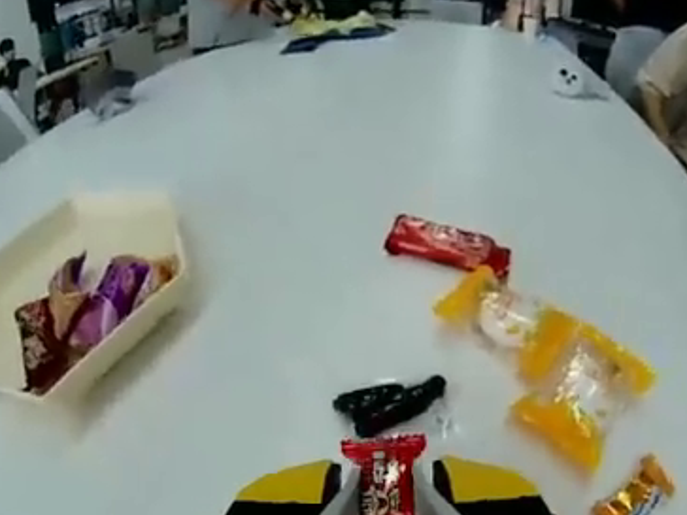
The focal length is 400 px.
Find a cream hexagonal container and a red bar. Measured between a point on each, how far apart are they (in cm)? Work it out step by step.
Cream hexagonal container: pixel (78, 293), depth ≈ 19.3 cm
Red bar: pixel (448, 246), depth ≈ 25.6 cm
Gap across the image ≈ 22.9 cm
Depth gap = 25.6 - 19.3 = 6.3 cm
Straight-line distance = sqrt(gap across the image^2 + depth gap^2) = sqrt(22.9^2 + 6.3^2) = 23.8 cm
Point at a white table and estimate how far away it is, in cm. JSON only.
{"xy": [291, 170], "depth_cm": 36.7}
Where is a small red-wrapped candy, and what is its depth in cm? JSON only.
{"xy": [382, 485], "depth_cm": 11.2}
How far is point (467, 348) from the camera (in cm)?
21.0
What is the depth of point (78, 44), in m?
3.15
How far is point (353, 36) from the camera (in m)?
1.04
